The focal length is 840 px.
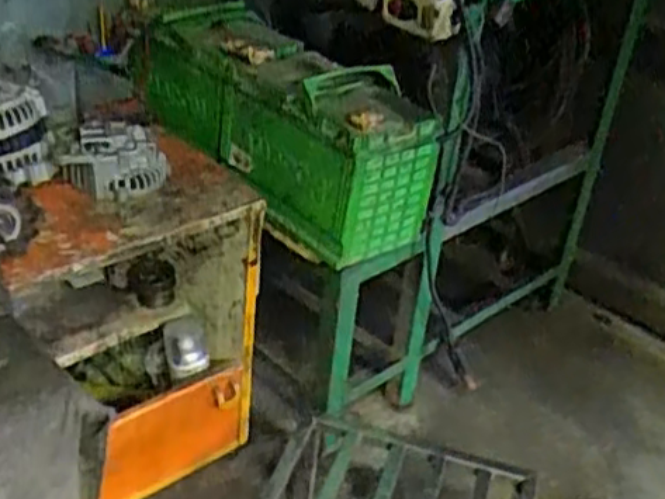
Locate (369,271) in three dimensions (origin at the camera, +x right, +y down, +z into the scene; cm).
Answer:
(5.5, 3.4, 127.4)

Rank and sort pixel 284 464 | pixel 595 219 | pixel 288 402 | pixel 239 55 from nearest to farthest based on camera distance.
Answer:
1. pixel 284 464
2. pixel 239 55
3. pixel 288 402
4. pixel 595 219

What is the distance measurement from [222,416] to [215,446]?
77 millimetres

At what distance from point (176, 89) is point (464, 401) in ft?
2.395

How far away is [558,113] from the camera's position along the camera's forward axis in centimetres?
156.2

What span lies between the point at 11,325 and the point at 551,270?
4.118ft

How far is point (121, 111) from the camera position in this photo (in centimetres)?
141.9

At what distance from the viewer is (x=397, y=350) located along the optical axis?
1466mm

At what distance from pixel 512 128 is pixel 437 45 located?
38.3cm

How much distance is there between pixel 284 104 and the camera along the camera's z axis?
1185mm

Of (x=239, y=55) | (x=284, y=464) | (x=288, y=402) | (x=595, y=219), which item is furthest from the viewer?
(x=595, y=219)

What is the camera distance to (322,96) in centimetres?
122.7

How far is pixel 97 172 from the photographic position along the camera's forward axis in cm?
114.4

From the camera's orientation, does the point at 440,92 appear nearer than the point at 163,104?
Yes

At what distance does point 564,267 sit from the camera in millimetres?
1785

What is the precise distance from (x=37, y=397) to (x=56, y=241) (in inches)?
14.66

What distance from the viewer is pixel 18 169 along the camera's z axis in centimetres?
109.2

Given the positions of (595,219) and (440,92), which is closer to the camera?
(440,92)

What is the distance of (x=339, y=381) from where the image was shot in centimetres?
140.3

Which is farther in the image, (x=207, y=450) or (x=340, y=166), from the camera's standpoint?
(x=207, y=450)

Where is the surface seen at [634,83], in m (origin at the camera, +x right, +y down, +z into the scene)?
(0.558, -0.307, 1.576)

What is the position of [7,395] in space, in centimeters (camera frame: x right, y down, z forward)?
(-27.3, 12.3, 70.2)

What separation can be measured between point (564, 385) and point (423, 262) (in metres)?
0.435
